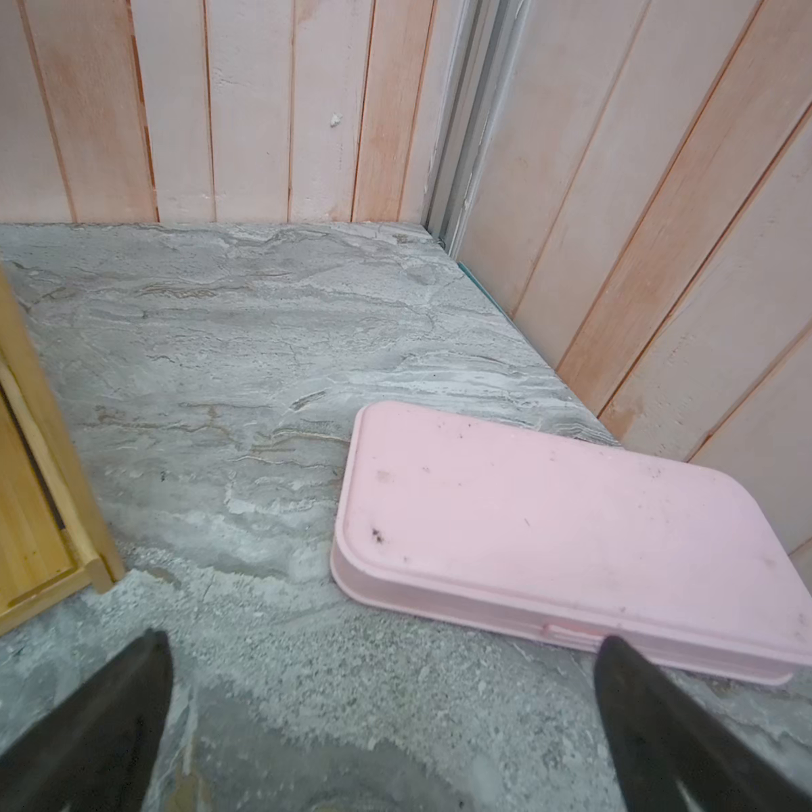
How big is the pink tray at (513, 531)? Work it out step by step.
True span ≈ 20.5 cm
Edge pixels: (341, 494), (808, 592)
Span in pixels = sqrt((808 - 341)^2 + (592 - 494)^2) = 477 px
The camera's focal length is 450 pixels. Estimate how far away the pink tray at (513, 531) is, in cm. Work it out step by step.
Depth = focal length * true span / span in pixels = 450 * 20.5 / 477 = 19.3 cm
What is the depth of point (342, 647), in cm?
17.6
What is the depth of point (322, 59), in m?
0.369
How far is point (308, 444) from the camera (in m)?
0.246
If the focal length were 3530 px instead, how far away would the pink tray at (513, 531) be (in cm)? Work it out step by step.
Depth = focal length * true span / span in pixels = 3530 * 20.5 / 477 = 151.7 cm
